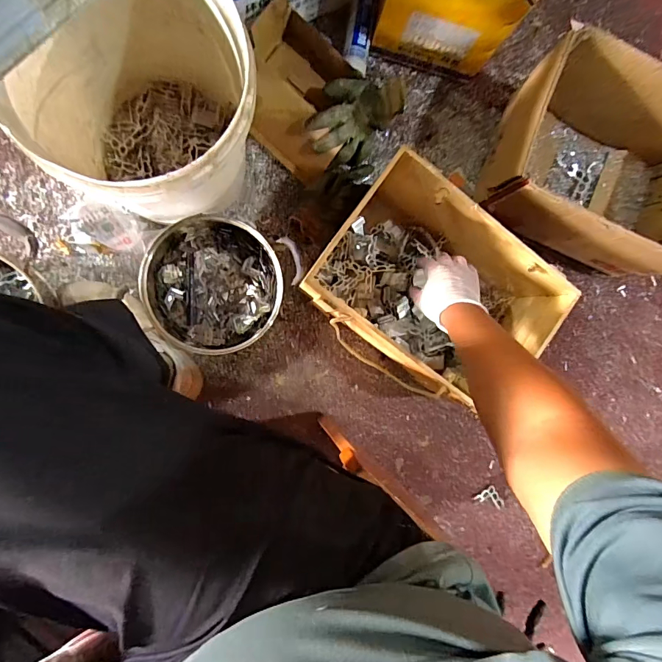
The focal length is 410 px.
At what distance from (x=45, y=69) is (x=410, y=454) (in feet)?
2.856

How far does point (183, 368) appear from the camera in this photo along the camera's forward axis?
713 mm

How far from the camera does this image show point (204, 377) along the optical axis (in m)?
0.769

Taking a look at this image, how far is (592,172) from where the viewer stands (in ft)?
2.802

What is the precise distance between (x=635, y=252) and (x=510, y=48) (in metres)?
0.497

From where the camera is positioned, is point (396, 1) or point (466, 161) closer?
point (396, 1)

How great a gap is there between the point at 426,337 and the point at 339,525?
0.476 metres

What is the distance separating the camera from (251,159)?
775 mm

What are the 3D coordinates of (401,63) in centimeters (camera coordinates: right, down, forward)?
(14.1, -53.2, 81.7)

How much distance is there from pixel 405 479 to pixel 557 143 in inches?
29.91

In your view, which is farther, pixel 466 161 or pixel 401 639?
pixel 466 161

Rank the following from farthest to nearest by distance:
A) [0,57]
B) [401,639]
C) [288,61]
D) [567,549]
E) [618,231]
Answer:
1. [288,61]
2. [618,231]
3. [0,57]
4. [401,639]
5. [567,549]

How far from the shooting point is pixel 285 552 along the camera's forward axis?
11.72 inches

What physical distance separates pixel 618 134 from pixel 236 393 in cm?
92.1

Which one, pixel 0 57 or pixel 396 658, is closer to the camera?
pixel 396 658

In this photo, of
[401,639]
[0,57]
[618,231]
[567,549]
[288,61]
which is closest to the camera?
[567,549]

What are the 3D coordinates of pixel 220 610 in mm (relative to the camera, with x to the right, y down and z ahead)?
(-75, 189, 277)

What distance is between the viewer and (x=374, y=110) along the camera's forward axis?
73.3 cm

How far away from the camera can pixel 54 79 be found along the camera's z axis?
0.569 meters

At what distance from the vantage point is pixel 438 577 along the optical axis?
1.143 feet

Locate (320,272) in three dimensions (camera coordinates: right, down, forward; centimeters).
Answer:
(-2.0, -10.8, 75.6)

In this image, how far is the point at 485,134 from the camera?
842 mm

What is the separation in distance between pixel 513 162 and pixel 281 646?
721mm
